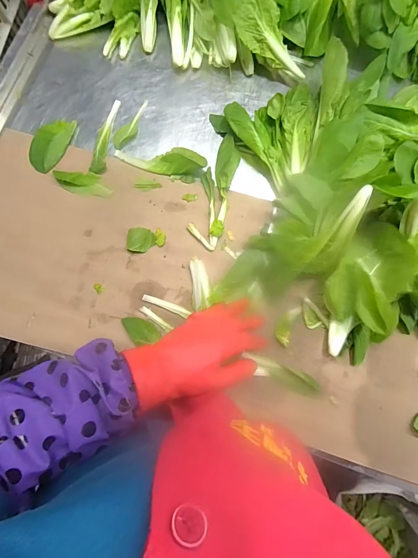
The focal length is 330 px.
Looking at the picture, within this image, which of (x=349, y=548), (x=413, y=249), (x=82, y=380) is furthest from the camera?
(x=413, y=249)

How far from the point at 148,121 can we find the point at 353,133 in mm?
299

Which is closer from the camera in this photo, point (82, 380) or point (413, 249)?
point (82, 380)

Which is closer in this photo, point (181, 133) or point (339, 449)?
point (339, 449)

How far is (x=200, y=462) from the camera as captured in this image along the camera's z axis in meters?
0.214

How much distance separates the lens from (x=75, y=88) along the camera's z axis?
1.626 ft

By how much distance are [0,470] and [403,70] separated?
2.333ft

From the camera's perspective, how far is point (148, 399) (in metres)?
0.325

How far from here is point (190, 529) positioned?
0.581ft

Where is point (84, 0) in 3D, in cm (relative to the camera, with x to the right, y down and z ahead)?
(-19.0, -42.7, 47.3)

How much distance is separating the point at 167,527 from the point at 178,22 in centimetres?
59.6

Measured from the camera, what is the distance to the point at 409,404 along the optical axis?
0.450m

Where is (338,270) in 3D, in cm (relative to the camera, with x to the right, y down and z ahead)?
(16.1, -1.2, 40.6)

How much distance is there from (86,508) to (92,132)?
48.0 cm

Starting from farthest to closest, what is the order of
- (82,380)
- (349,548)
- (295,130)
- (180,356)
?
(295,130), (180,356), (82,380), (349,548)

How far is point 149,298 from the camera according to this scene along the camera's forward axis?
46.3 centimetres

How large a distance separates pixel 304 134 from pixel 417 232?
0.658ft

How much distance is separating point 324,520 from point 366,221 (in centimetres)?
34.7

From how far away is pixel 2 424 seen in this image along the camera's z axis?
0.934 ft

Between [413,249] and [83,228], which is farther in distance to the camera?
[83,228]

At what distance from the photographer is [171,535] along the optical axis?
6.70 inches

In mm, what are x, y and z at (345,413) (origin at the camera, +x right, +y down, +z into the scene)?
(182, 176, 447)

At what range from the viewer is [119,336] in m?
0.445
